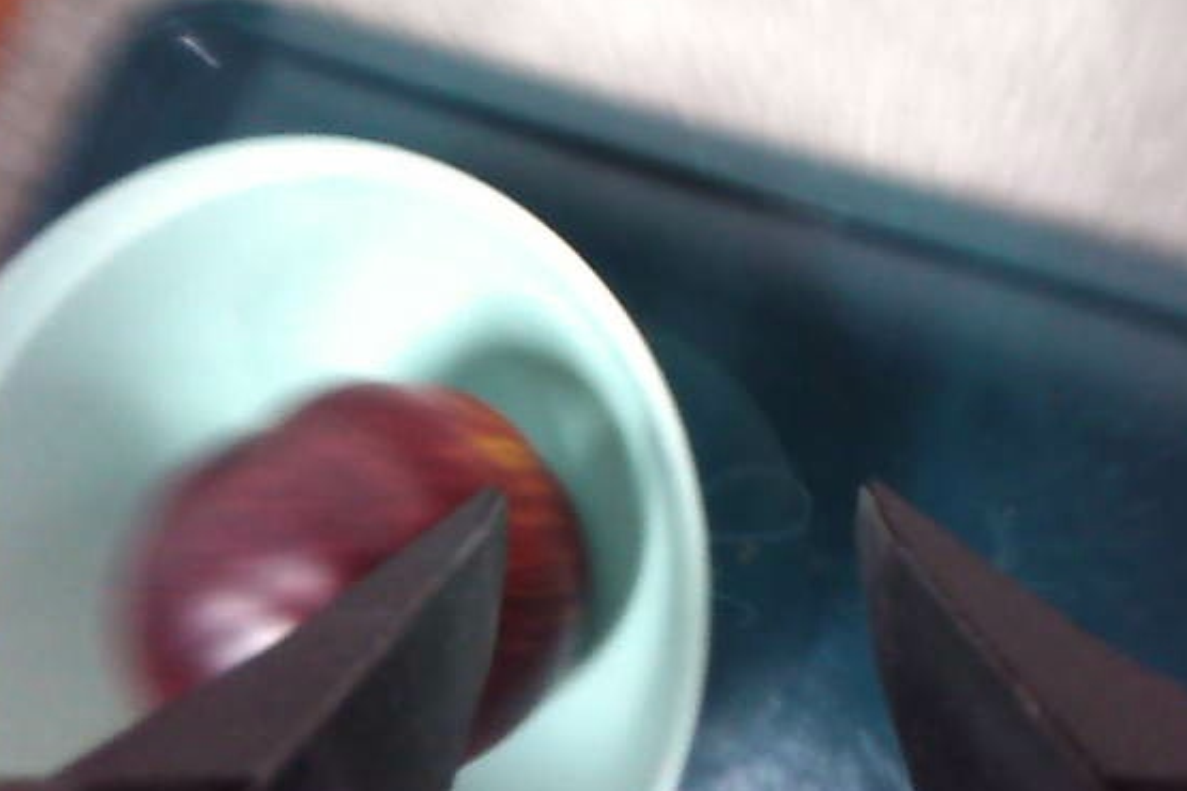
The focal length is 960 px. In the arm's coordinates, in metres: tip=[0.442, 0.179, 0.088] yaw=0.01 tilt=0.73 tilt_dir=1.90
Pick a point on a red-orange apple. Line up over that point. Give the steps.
Red-orange apple: at (298, 509)
Going straight down, the gripper lands at: (687, 520)
Gap right in the image ≈ -0.054 m
Gap up in the image ≈ 0.002 m
Image right, in the arm's axes = (cos(yaw), sin(yaw)) = (cos(0.01), sin(0.01)) = (1.000, 0.010)
Image up, in the arm's axes = (-sin(yaw), cos(yaw)) = (-0.010, 1.000)
Move = gap right × image right + gap up × image up = -0.054 × (1.000, 0.010) + 0.002 × (-0.010, 1.000) = (-0.054, 0.001) m
New position = tip + move = (0.442, 0.179) + (-0.054, 0.001) = (0.388, 0.180) m
Distance to move = √((-0.054)² + 0.001²) = 0.054 m
Already lined up (within 0.02 m)? 0.054 ≥ 0.02, so no
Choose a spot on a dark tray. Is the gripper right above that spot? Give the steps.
Dark tray: at (1115, 417)
Going straight down, the gripper lands at: (687, 520)
Gap right in the image ≈ 0.061 m
Gap up in the image ≈ 0.021 m
Image right, in the arm's axes = (cos(yaw), sin(yaw)) = (cos(0.01), sin(0.01)) = (1.000, 0.010)
Image up, in the arm's axes = (-sin(yaw), cos(yaw)) = (-0.010, 1.000)
Move = gap right × image right + gap up × image up = 0.061 × (1.000, 0.010) + 0.021 × (-0.010, 1.000) = (0.061, 0.022) m
New position = tip + move = (0.442, 0.179) + (0.061, 0.022) = (0.503, 0.201) m
Distance to move = √(0.061² + 0.022²) = 0.065 m
Lined up (within 0.02 m)? 0.065 ≥ 0.02, so no
